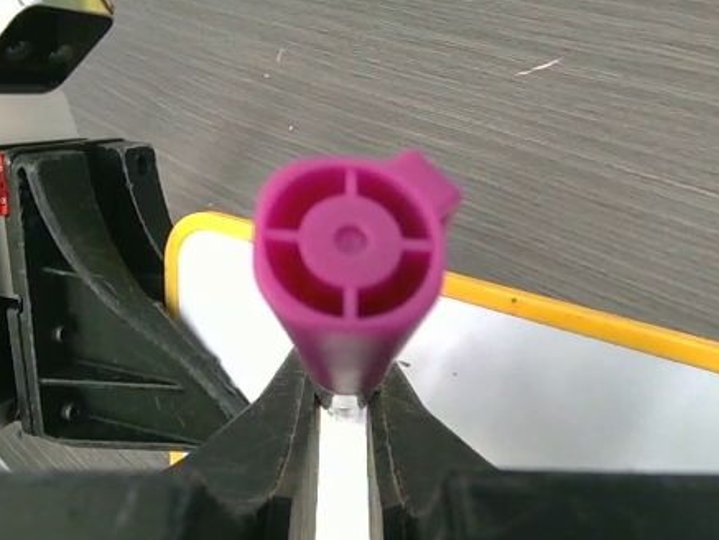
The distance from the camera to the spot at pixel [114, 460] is 379 mm.
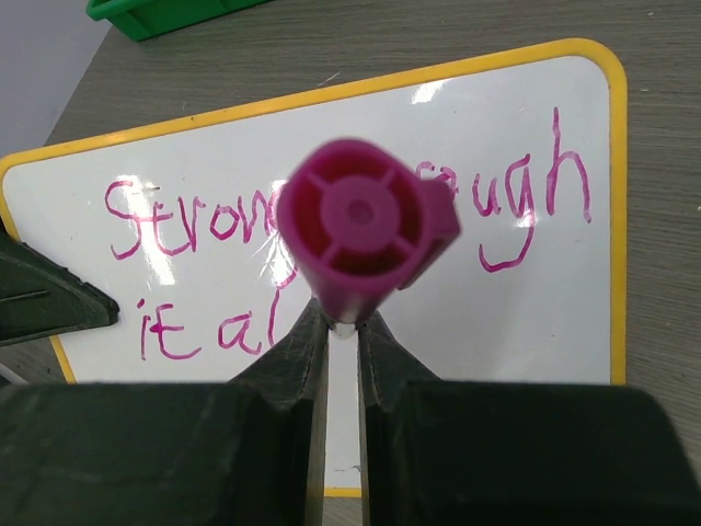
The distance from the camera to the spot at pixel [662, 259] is 247 mm.
